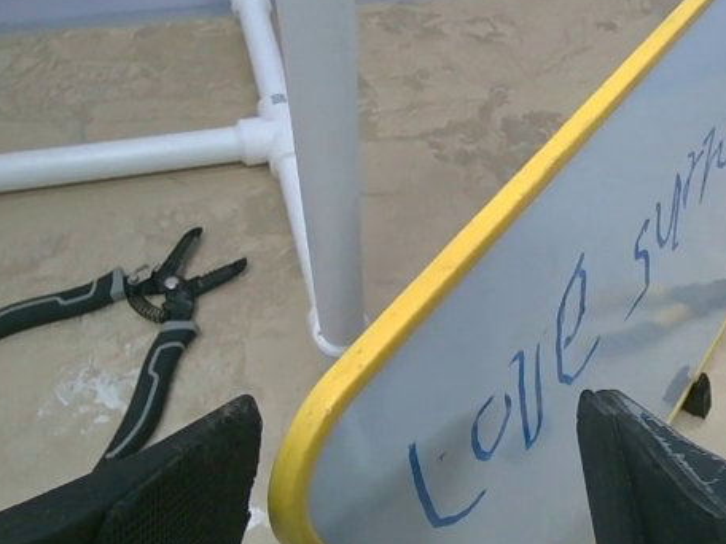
the white pipes seen at <316, 107> lateral position vs fingertips (meters; count right as positive)	-0.045
sensor-to-white pipes seen at <316, 107> distance (meters)	0.242
